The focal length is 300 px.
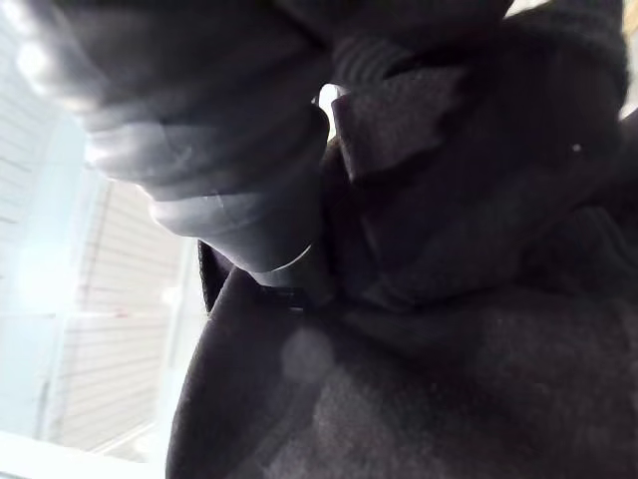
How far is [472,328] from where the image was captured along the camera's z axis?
86 mm

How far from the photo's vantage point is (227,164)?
0.06 metres

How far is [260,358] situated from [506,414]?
0.07 metres

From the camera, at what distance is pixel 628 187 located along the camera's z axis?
9.0cm

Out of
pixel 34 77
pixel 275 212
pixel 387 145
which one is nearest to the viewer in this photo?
pixel 34 77

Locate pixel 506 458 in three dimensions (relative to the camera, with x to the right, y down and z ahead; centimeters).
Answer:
(4.8, 5.1, 7.3)

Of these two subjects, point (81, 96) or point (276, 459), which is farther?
point (276, 459)

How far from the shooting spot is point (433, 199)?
3.42 inches

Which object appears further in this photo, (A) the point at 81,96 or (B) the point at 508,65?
(B) the point at 508,65

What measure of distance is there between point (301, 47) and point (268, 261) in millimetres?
44

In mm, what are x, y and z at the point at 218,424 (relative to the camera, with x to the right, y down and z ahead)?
(-24, 45, 78)

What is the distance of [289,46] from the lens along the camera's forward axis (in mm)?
48

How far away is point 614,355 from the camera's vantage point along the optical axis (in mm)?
77

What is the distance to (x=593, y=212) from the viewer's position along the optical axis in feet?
0.30

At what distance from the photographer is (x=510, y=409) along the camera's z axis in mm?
74

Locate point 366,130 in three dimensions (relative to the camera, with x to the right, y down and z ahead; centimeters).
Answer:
(1.6, -3.4, 8.5)

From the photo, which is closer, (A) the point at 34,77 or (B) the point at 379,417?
(A) the point at 34,77

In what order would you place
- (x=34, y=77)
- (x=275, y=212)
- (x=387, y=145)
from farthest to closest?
(x=387, y=145), (x=275, y=212), (x=34, y=77)

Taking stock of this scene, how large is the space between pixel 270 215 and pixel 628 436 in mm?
101

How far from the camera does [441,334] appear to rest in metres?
0.09

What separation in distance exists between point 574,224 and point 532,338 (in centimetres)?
3.9

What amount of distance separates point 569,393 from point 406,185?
6.7 centimetres

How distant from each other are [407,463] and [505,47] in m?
0.12
